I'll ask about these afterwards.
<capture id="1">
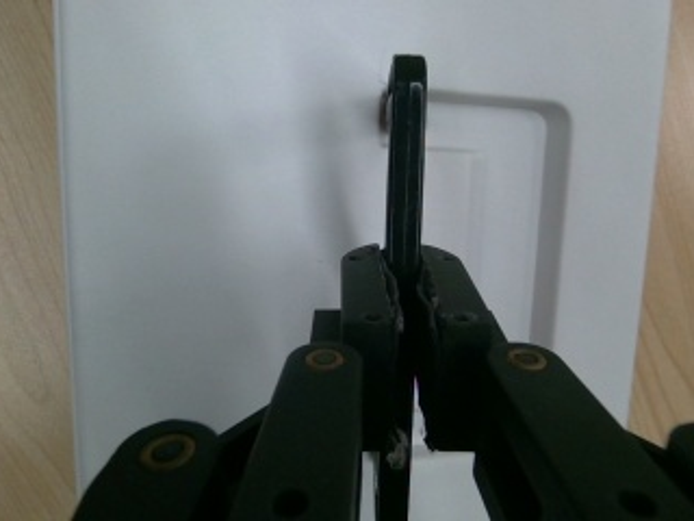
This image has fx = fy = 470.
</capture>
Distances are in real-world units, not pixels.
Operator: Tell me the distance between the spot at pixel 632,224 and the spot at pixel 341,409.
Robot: Looks like 13.4 centimeters.
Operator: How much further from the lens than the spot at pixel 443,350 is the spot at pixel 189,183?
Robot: 5.3 centimeters, approximately.
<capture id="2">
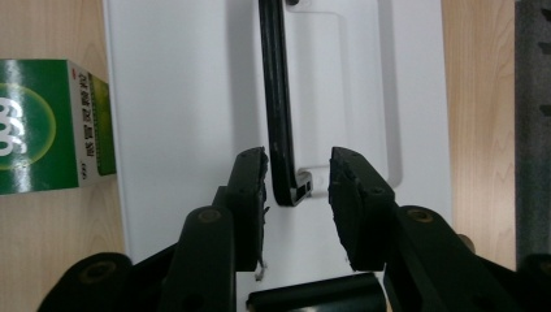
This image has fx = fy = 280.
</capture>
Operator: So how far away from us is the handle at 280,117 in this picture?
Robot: I'd estimate 10.1 centimeters.
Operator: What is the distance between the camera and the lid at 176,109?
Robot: Roughly 13.6 centimeters from the viewpoint.
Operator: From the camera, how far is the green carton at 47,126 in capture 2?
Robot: Looks like 17.9 centimeters.
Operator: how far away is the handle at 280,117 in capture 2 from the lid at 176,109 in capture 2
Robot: They're about 6.1 centimeters apart.
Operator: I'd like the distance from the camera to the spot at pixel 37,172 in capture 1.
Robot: Somewhere near 14.3 centimeters.
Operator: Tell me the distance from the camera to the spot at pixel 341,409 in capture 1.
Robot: Depth: 6.2 centimeters.
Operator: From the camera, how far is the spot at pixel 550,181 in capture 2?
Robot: Maybe 113.9 centimeters.
